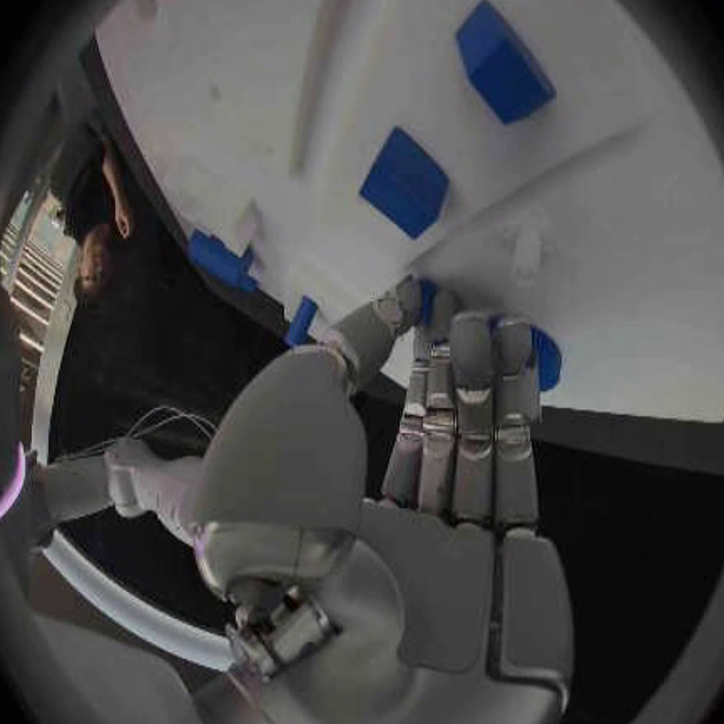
how far is the point at (482, 244) from the point at (477, 290) in real life
I need it in mm. Return JSON.
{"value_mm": 24}
how far is the point at (258, 204) from the point at (565, 393) in real life
I need it in mm. Return JSON.
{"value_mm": 232}
how far is the point at (236, 211) from the point at (417, 134) in real life
I need it in mm. Return JSON.
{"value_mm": 122}
